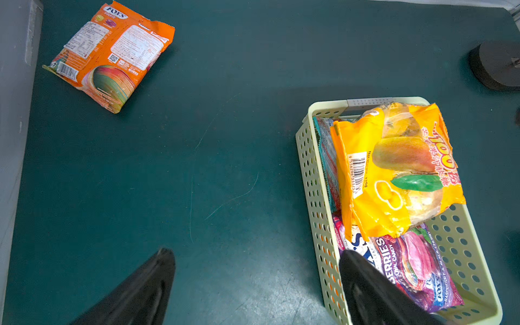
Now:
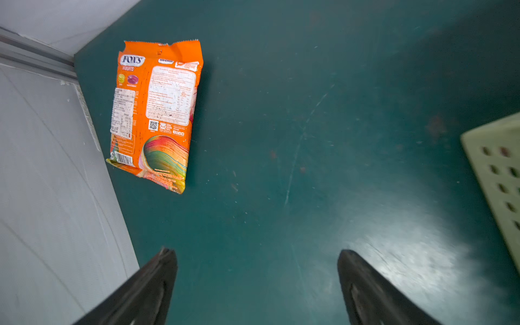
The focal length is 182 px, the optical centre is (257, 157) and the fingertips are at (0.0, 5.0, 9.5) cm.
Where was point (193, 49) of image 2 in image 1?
[168, 30]
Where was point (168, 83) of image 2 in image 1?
[140, 39]
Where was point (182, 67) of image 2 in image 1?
[156, 36]
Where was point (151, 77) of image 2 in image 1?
[128, 29]
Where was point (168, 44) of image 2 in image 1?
[149, 20]
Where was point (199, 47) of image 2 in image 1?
[173, 32]
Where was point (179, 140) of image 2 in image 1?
[131, 77]
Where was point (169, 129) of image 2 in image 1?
[125, 66]
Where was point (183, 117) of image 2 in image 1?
[142, 64]
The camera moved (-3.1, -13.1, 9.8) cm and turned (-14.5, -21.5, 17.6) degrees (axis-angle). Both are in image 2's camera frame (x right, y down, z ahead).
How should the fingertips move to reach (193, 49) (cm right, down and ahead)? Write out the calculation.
In image 1: (168, 30)
Lens distortion: small, but non-square pixels can throw off triangulation
Depth ~ 21.7 cm
Right of the camera ~ -7.6 cm
Down from the camera ~ -12.1 cm
Offset = (right, down, depth) - fingertips = (-7.6, -12.1, 21.7) - (0.0, 5.0, 9.5) = (-7.6, -17.1, 12.2) cm
Between the fingers? no
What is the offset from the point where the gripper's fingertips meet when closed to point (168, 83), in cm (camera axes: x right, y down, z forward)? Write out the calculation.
In image 1: (140, 39)
Lens distortion: small, but non-square pixels can throw off triangulation
Depth ~ 22.4 cm
Right of the camera ~ -10.9 cm
Down from the camera ~ -8.5 cm
Offset = (right, down, depth) - fingertips = (-10.9, -8.5, 22.4) - (0.0, 5.0, 9.5) = (-10.9, -13.5, 12.9) cm
Between the fingers? no
